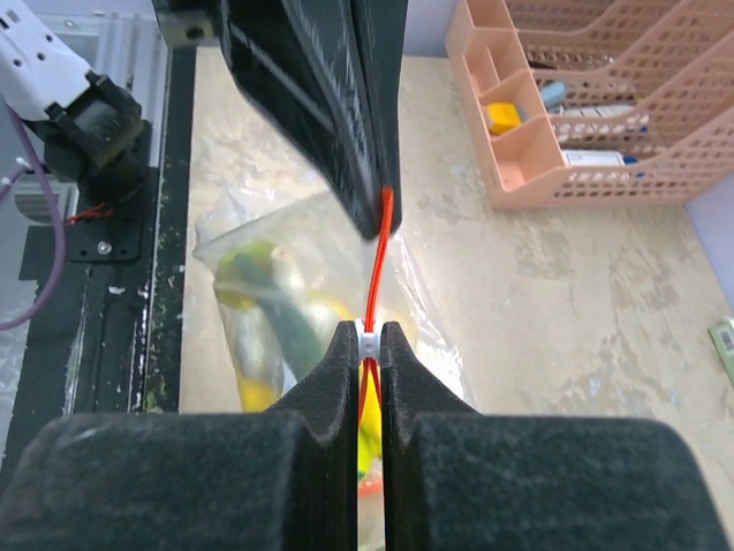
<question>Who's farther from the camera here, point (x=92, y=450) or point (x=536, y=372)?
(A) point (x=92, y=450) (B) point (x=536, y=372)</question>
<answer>B</answer>
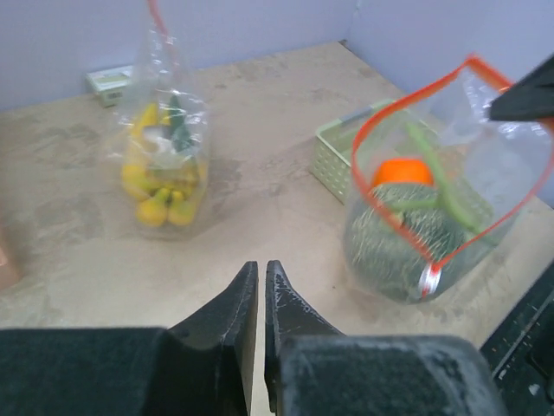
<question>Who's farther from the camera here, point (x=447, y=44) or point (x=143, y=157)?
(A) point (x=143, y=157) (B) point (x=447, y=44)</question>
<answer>B</answer>
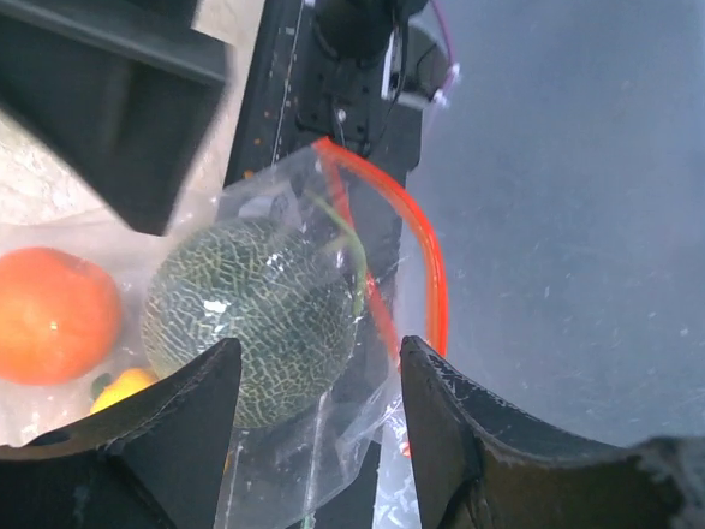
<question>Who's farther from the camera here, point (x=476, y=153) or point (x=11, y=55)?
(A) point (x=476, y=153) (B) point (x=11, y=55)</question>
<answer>A</answer>
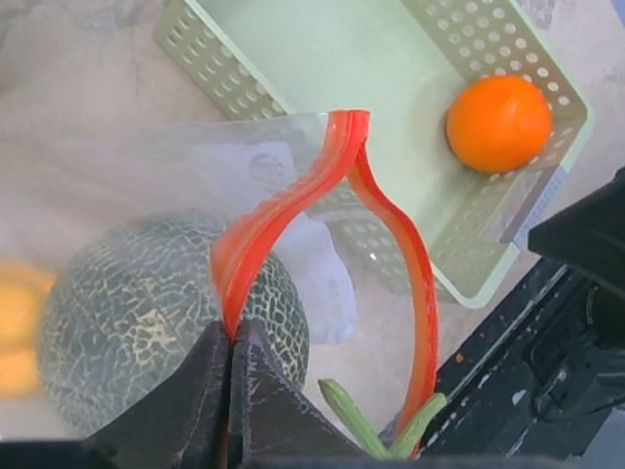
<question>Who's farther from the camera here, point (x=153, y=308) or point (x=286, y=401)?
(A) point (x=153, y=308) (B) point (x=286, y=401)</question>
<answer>A</answer>
